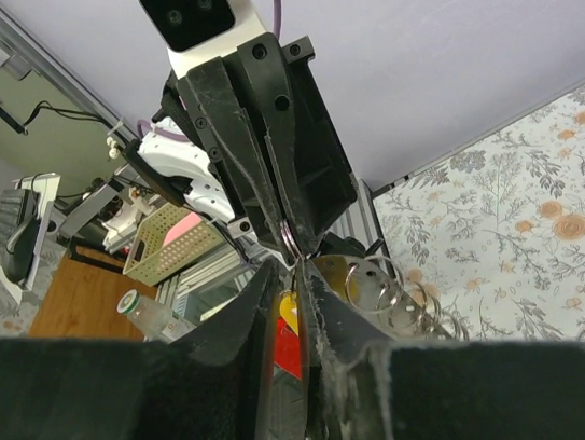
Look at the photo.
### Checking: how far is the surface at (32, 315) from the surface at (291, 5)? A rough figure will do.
212cm.

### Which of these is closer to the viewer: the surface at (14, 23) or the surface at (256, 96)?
The surface at (256, 96).

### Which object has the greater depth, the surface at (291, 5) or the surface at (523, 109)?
The surface at (523, 109).

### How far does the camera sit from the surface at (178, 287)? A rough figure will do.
103cm.

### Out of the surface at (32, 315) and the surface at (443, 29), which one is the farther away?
The surface at (32, 315).

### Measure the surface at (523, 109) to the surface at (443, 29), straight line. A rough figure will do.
22cm.

